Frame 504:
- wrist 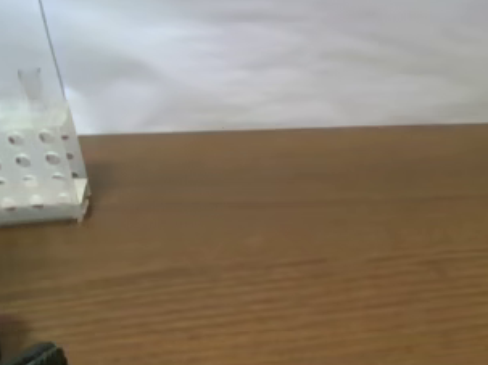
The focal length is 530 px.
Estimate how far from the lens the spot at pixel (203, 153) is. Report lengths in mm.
589 mm
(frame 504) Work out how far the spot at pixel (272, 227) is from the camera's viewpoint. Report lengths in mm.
453 mm
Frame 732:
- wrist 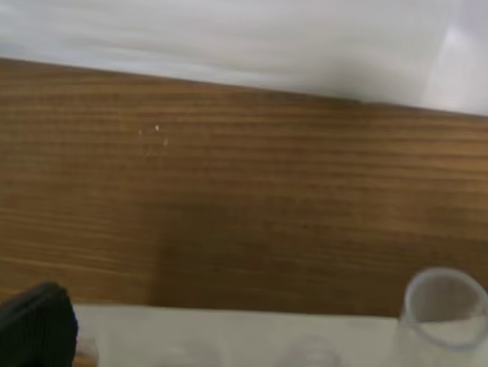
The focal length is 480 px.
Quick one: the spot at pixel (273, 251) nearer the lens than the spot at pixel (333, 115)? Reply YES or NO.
YES
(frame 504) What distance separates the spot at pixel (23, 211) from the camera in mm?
475 mm
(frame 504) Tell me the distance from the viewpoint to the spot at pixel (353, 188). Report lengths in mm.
504 mm
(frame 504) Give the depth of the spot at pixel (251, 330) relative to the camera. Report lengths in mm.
346 mm
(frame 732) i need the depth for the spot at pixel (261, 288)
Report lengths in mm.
227 mm
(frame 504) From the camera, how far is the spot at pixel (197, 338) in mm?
344 mm
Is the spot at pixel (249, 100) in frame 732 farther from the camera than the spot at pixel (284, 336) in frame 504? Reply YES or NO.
NO
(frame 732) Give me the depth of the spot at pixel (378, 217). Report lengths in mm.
238 mm
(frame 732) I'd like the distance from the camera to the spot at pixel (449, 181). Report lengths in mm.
244 mm
